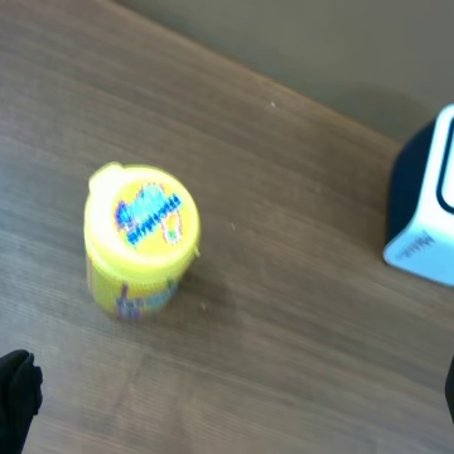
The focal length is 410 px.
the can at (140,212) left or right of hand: left
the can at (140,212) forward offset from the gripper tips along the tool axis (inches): 3.9
